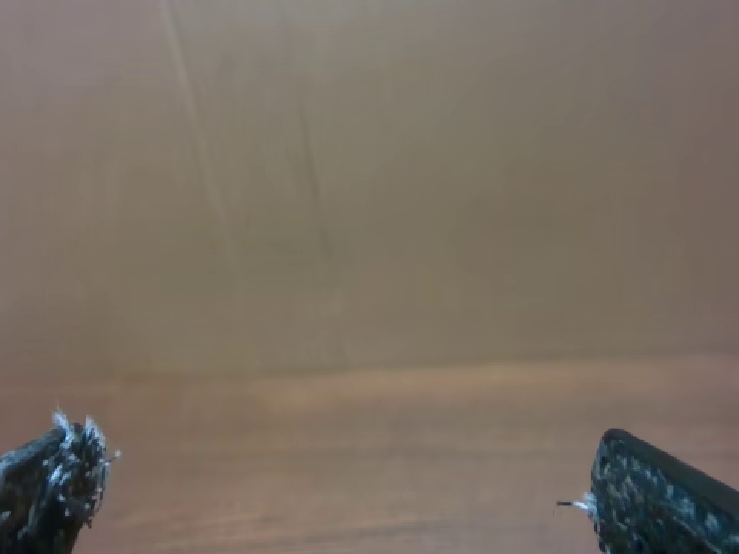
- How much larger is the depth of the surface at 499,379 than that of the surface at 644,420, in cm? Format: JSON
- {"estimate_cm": 10}
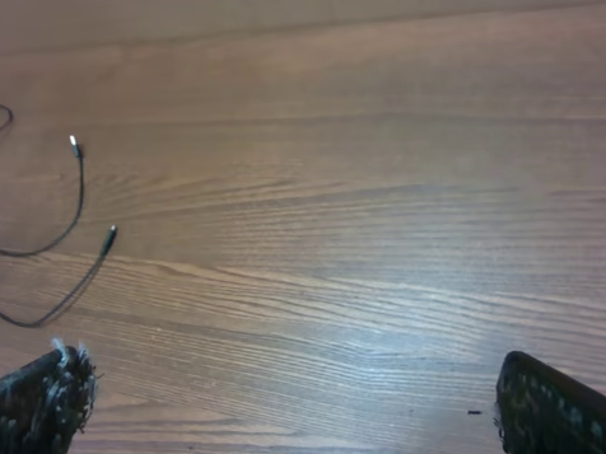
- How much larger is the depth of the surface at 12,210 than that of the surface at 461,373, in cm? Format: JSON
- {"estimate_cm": 22}
